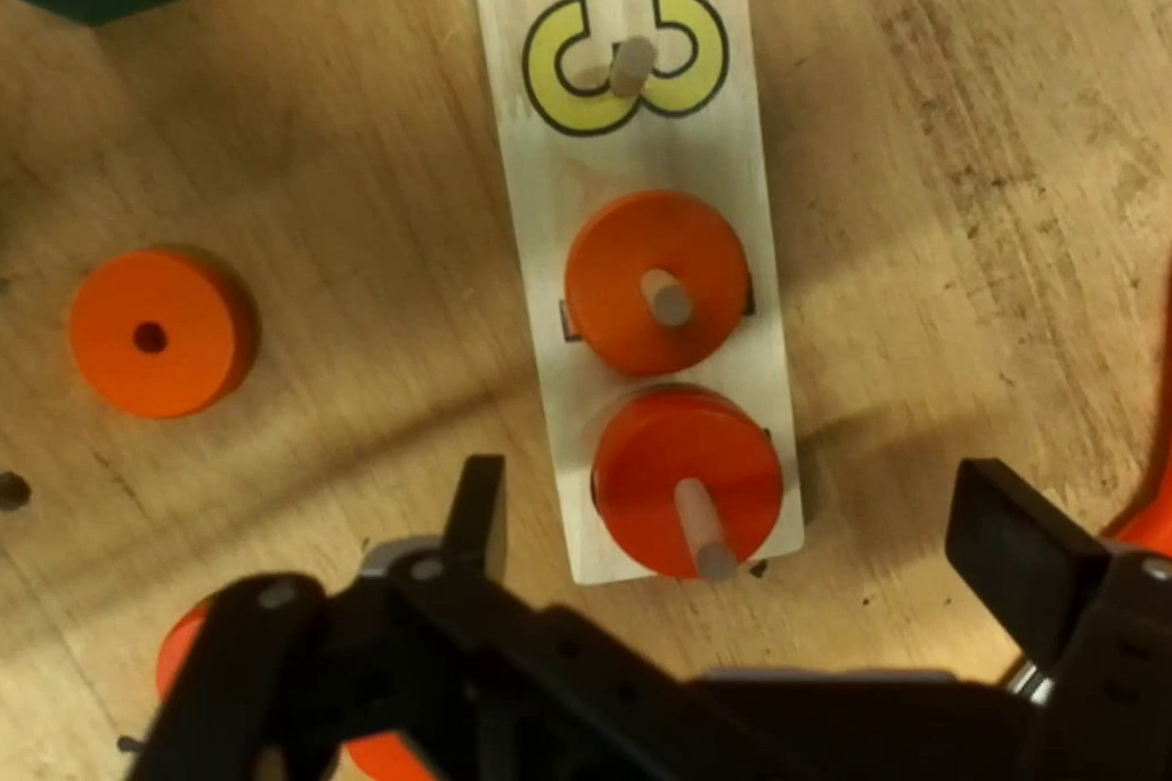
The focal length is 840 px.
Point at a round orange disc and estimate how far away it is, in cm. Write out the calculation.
Location: (681, 437)
Edges: (599, 509), (773, 450)
Span in the image = √((773 − 599)² + (509 − 450)²) = 184 px
Real span ≈ 3.7 cm
Depth = focal length × real span ÷ span in the image = 840 × 3.7 ÷ 184 = 16.9 cm
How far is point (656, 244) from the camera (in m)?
0.166
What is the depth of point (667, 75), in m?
0.169
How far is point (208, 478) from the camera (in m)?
0.196
